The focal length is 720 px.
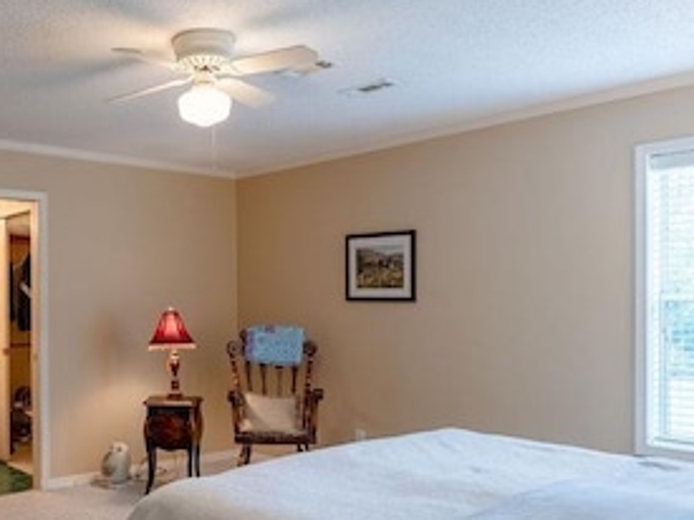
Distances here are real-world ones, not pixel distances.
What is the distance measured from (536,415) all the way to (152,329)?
282 centimetres

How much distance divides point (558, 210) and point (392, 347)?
1414mm

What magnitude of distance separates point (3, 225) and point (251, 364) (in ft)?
7.99

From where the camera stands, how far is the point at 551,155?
4.67 m

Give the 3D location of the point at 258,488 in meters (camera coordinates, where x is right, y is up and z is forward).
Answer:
(-0.31, -0.79, 2.47)

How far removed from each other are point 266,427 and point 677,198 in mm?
2784

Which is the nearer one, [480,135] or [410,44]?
[410,44]

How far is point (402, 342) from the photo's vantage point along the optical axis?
5.24 metres

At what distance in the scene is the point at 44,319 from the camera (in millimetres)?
4838

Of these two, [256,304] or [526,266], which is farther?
[256,304]

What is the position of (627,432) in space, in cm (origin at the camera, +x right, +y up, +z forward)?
(144, -95, 436)

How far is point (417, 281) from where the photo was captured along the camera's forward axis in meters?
5.18

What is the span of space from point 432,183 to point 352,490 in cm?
296

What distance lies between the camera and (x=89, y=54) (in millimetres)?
3173

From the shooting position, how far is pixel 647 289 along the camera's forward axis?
4.34m

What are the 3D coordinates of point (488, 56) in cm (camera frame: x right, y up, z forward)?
(60, 93, 369)

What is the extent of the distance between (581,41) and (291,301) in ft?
9.95

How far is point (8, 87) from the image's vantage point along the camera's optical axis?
3540mm

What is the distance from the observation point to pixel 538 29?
3359 millimetres

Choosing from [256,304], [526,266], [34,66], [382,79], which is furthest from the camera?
[256,304]

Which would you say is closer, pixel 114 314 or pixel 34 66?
pixel 34 66

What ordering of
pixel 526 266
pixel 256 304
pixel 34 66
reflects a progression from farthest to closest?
pixel 256 304, pixel 526 266, pixel 34 66

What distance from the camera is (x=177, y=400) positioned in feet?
16.1
